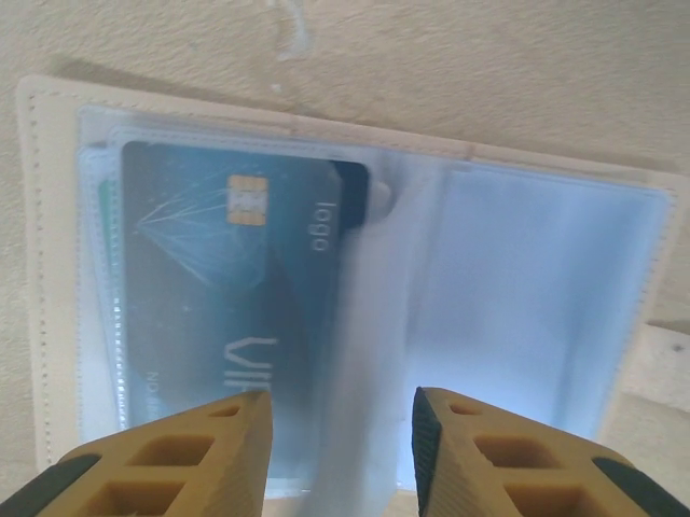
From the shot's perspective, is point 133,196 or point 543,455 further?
point 133,196

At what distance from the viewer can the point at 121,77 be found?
3.84 inches

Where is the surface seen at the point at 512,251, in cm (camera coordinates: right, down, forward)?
(4.5, -0.1, 11.1)

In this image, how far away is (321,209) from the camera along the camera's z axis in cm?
9.7

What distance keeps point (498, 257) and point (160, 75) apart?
9.4 centimetres

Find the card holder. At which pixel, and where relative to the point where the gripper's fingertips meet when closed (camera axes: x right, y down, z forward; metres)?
(43, 270), offset (-0.078, -0.030, 0.014)

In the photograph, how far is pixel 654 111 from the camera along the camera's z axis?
4.19 inches

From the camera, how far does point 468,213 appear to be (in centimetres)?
10.7

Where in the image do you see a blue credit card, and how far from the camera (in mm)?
(238, 280), 100 mm

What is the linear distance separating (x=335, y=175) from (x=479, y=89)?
42 mm

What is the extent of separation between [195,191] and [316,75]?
39mm

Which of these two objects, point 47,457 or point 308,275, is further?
point 47,457

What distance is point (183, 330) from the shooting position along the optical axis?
104mm

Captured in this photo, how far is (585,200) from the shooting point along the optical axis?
4.29 inches

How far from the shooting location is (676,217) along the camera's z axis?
11.4cm

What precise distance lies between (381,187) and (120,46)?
0.222ft

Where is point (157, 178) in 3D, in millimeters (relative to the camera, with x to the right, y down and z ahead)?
(-41, -17, 95)

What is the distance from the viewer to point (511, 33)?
10.0cm
